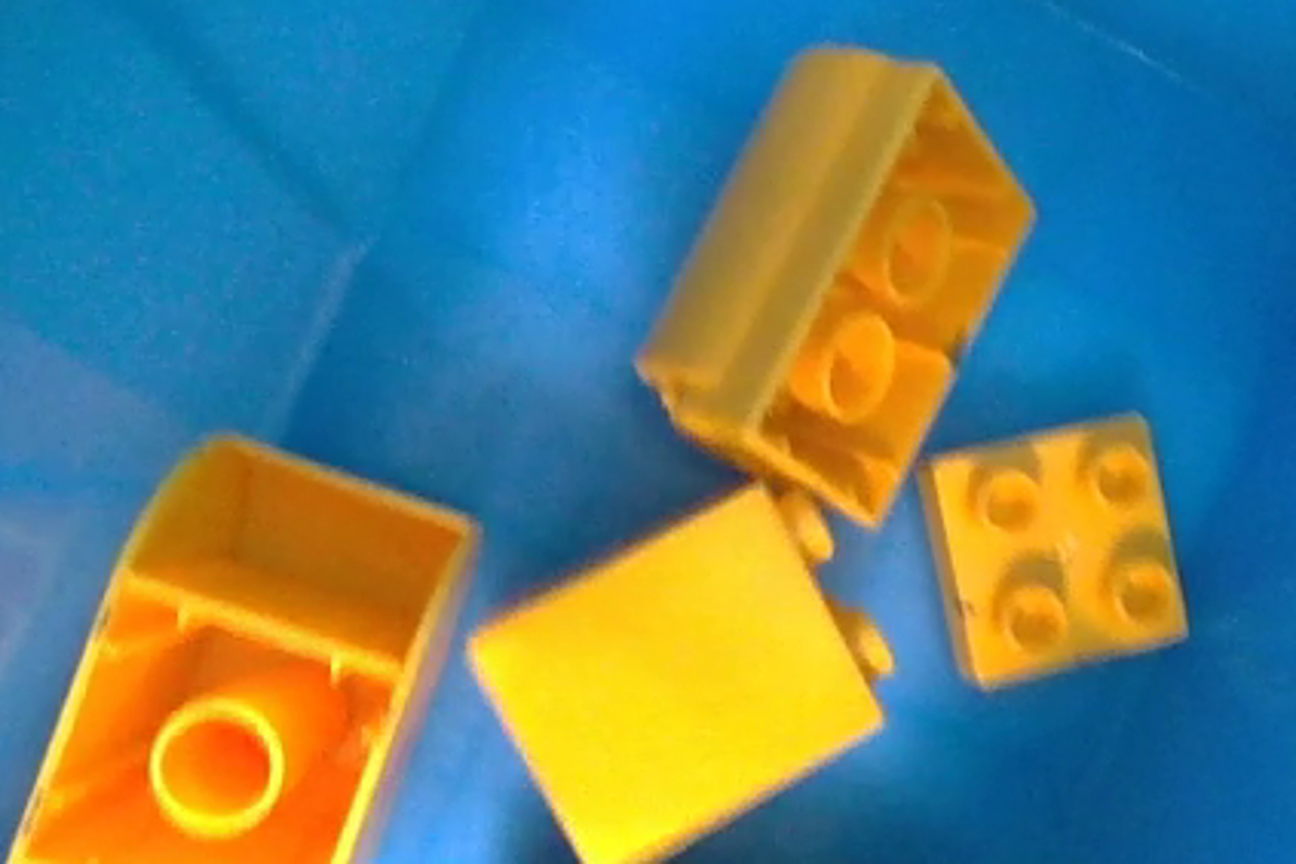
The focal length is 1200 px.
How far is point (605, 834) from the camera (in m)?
0.135
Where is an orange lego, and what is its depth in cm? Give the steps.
Pixel: (868, 225)
Endpoints: (717, 206), (972, 333)
Apparent span = sqrt((972 - 717)^2 + (333 - 206)^2) = 285 px
Real span ≈ 3.7 cm
Depth = focal length * real span / apparent span = 1200 * 3.7 / 285 = 15.6 cm
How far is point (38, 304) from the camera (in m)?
0.092
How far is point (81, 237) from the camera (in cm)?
9.4
